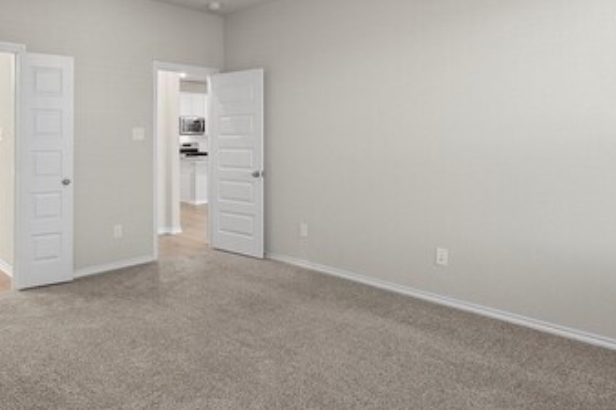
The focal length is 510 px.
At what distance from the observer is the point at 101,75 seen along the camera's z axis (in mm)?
4600

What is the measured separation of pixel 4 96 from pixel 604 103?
4807 mm

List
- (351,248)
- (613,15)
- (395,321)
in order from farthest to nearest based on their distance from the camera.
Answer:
(351,248) → (395,321) → (613,15)

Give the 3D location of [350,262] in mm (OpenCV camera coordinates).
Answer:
(352, 499, 4867)

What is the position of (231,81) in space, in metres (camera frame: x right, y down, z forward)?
(-0.88, -1.39, 5.49)

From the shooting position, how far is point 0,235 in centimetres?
480

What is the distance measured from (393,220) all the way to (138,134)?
2636mm

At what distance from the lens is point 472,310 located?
4123 mm

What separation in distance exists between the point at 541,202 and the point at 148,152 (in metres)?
3.56

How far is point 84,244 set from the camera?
466 centimetres

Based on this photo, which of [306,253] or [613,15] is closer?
[613,15]

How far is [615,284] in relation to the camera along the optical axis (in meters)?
3.48

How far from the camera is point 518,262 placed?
3867mm

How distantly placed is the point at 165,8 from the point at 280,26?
1.25 m

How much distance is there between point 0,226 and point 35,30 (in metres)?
1.99

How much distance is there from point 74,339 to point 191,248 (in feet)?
9.00

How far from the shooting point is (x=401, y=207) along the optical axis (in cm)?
444

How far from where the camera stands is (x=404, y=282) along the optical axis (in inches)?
177

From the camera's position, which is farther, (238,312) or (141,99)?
(141,99)

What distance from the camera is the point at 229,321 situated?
12.1 ft

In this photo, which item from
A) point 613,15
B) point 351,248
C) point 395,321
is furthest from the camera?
point 351,248

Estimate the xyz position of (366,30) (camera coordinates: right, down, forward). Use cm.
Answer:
(50, -156, 444)

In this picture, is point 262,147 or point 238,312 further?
point 262,147
